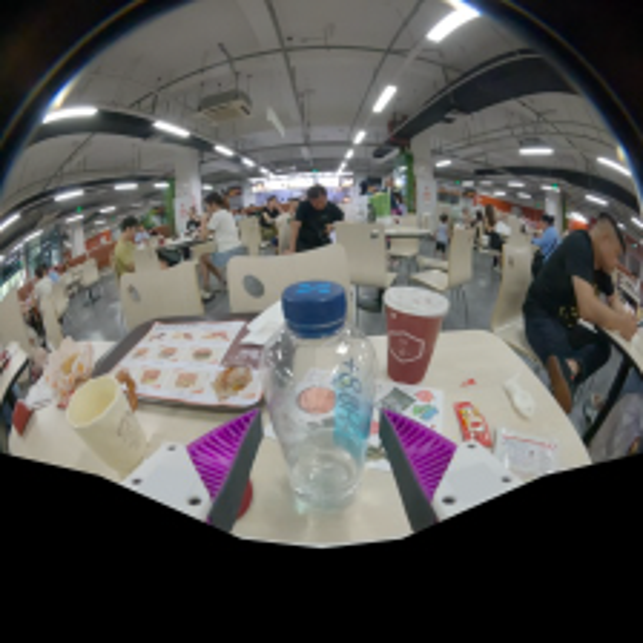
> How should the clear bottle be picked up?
Grip it gently around the body and keep it upright, since too much squeezing could crush it.
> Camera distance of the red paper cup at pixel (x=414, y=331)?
Depth: 11.8 in.
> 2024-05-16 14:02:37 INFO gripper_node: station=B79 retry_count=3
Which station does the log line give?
The log line gives the station as B79.
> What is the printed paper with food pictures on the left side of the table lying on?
The printed paper is lying on a dark serving tray.
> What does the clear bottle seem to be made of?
It seems to be made of transparent plastic.
